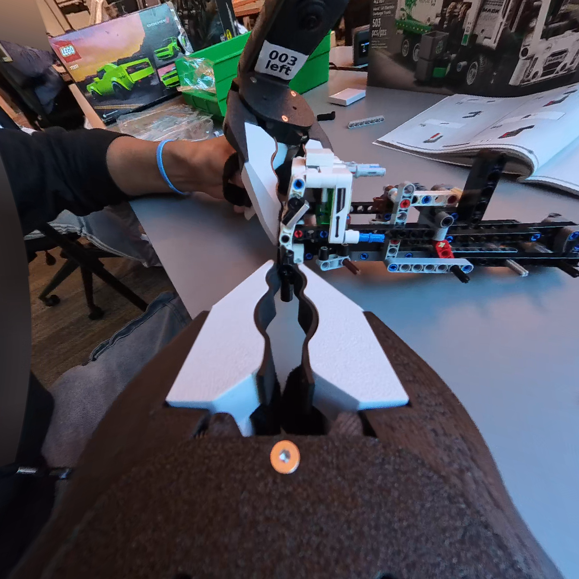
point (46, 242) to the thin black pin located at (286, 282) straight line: 143.2 centimeters
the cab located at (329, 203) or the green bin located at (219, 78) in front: the cab
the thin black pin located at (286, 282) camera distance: 14.1 centimeters
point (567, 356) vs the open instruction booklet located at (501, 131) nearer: point (567, 356)
